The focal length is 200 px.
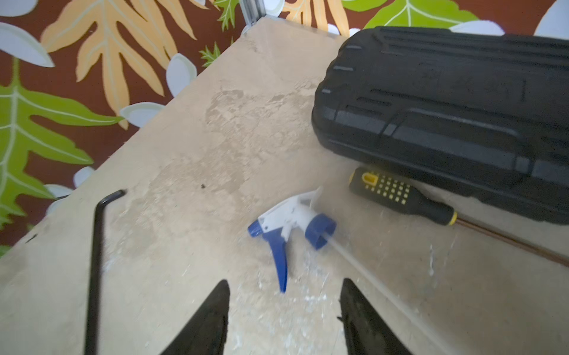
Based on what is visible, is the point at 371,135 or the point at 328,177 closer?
the point at 371,135

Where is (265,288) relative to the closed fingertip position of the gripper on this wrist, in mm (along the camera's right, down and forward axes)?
(-18, 54, 104)

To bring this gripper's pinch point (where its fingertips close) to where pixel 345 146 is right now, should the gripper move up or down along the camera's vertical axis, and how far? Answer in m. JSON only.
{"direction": "up", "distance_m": 0.080}

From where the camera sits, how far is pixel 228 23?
1.410ft

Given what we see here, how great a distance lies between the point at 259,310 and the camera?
0.632 feet

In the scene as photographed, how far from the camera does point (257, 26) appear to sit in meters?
0.40

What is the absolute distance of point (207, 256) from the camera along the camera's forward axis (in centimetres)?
22.4

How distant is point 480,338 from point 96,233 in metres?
0.42

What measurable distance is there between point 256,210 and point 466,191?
0.674ft

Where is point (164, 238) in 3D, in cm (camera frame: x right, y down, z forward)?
(-14.5, 7.0, 24.4)

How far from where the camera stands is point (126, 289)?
22.7 cm

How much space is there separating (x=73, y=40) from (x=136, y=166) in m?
0.18

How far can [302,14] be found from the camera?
1.276 ft

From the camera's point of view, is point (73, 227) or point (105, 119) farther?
point (105, 119)

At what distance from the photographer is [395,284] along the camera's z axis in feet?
0.59

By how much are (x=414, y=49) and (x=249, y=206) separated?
0.759 feet

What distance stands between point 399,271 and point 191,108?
355mm

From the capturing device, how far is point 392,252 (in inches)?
7.49

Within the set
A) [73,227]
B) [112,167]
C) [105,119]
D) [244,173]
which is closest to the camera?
[244,173]

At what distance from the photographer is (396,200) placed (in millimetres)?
186

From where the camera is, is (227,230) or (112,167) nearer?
(227,230)

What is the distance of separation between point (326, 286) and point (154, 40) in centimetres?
44.4

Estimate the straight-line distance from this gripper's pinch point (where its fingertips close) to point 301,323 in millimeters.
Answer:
115

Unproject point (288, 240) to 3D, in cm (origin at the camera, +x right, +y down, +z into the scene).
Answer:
(0.5, 6.4, 21.4)

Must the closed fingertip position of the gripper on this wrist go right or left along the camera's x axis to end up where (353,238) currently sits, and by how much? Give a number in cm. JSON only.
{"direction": "right", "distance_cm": 7.0}

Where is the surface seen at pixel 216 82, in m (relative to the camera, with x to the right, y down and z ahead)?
(-0.117, -0.155, 0.349)

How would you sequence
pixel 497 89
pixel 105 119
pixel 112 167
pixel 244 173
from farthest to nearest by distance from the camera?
pixel 105 119 → pixel 112 167 → pixel 244 173 → pixel 497 89
